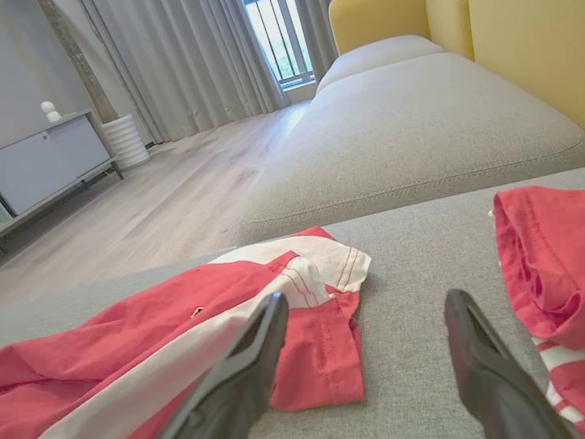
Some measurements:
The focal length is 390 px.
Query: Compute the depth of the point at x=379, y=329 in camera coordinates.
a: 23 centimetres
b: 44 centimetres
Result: a
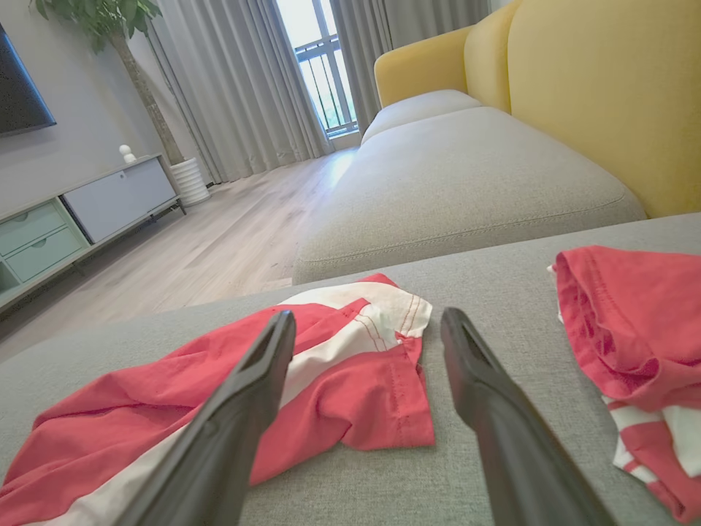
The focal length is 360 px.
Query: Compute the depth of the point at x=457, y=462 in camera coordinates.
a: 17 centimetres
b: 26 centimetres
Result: a
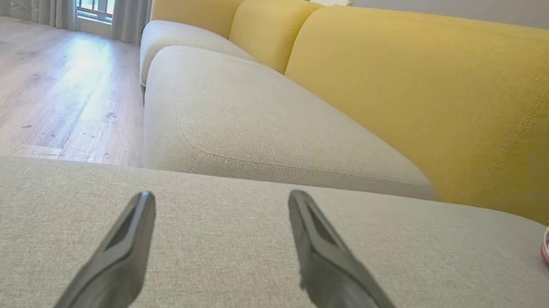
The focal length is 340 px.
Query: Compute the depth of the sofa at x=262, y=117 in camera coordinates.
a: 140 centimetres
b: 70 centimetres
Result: b
